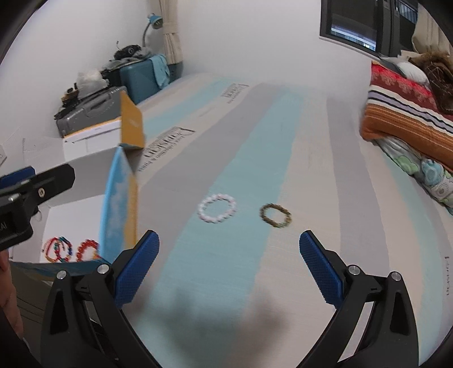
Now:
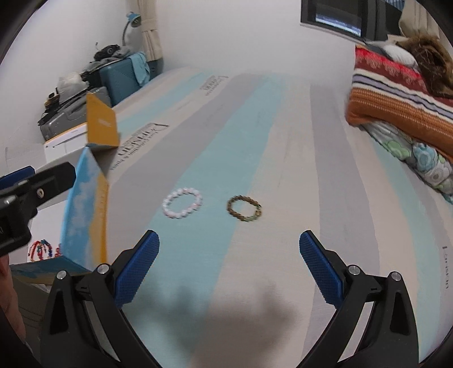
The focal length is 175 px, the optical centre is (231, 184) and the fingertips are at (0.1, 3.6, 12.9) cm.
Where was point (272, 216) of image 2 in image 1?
[301, 223]
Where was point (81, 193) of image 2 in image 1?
[116, 194]
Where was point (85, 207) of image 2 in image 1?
[120, 208]
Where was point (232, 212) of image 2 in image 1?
[265, 218]
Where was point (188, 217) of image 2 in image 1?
[224, 222]
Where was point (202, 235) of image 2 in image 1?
[239, 239]
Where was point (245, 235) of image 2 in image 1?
[278, 240]
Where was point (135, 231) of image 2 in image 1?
[170, 235]
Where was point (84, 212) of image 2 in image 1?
[119, 213]
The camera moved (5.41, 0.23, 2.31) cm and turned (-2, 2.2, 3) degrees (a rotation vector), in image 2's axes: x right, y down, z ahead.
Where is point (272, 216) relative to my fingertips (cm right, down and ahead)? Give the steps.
Same point in image 1: (301, 223)
Lens distortion: too large to triangulate
Estimated depth: about 30.4 cm
Right of the camera: about 7.3 cm
Down from the camera: about 5.6 cm
From the fingertips = (right, down, depth) - fingertips = (7.3, 5.6, 30.4) - (0.1, 3.6, 12.9) = (7.2, 2.0, 17.5) cm
Between the fingers? no
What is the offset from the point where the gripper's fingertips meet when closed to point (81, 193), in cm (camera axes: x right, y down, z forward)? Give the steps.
Same point in image 1: (116, 194)
Lens distortion: too large to triangulate
Estimated depth: about 20.9 cm
Right of the camera: about -24.8 cm
Down from the camera: about 1.4 cm
From the fingertips = (right, down, depth) - fingertips = (-24.8, 1.4, 20.9) - (0.1, 3.6, 12.9) = (-24.9, -2.2, 8.0) cm
Between the fingers? no
